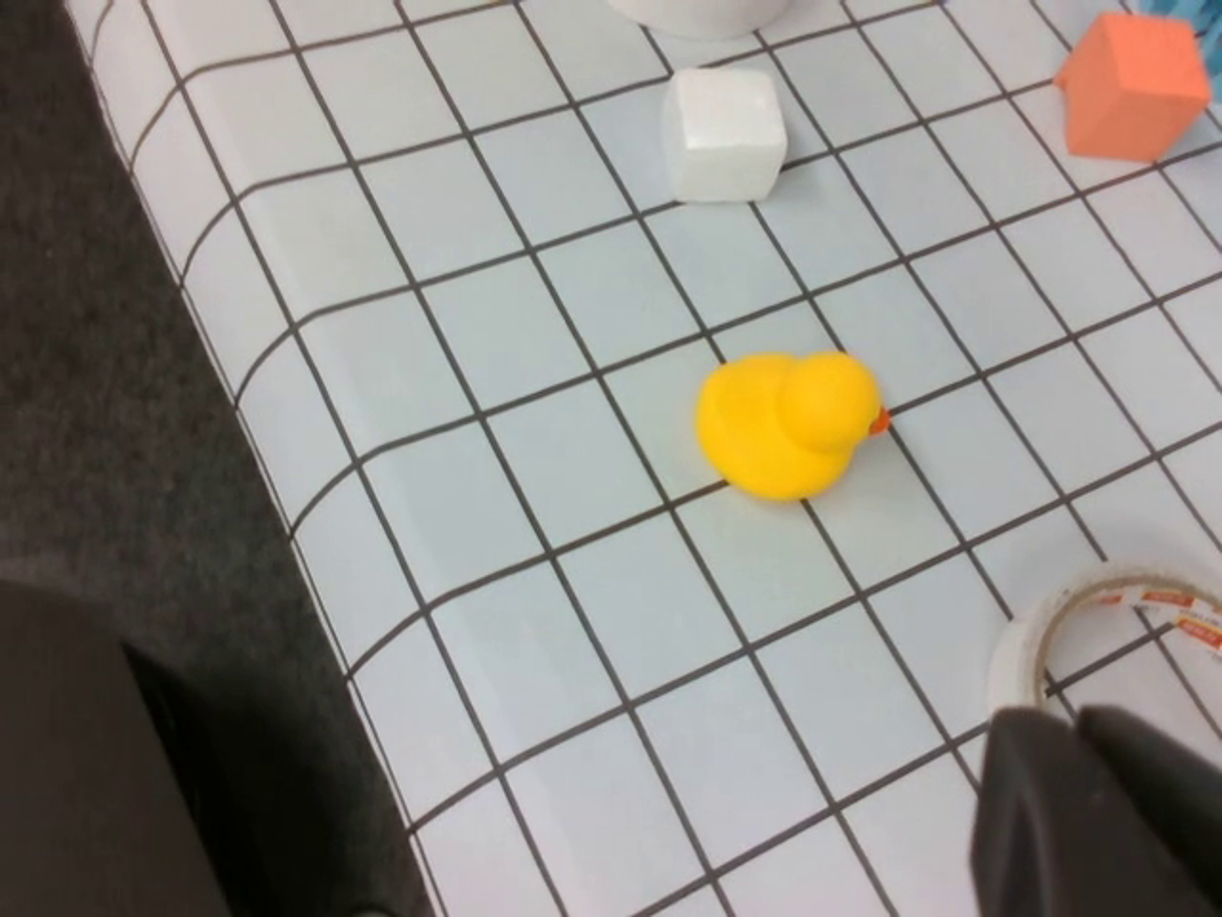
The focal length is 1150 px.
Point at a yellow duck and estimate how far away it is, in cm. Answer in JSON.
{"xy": [783, 426], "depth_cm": 34.9}
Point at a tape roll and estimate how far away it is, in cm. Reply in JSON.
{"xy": [1070, 619], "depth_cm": 35.8}
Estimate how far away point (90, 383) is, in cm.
108.2
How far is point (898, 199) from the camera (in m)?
0.419
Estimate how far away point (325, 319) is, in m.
0.368
